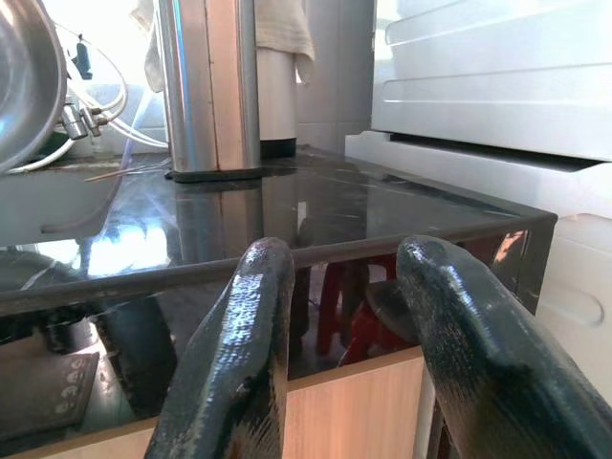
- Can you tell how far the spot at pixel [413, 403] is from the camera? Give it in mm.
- 371 mm
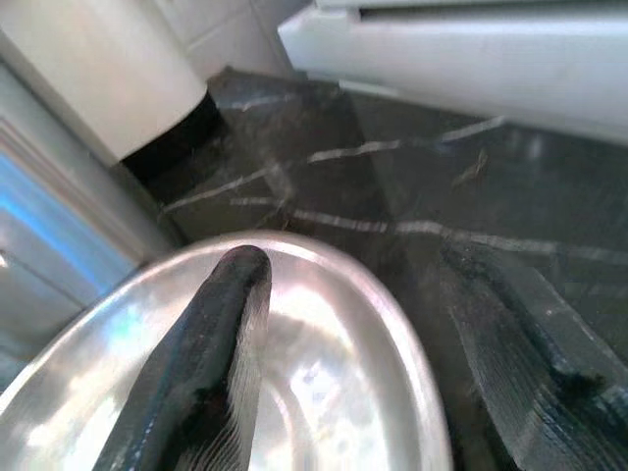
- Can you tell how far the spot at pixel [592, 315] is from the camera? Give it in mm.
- 136 mm
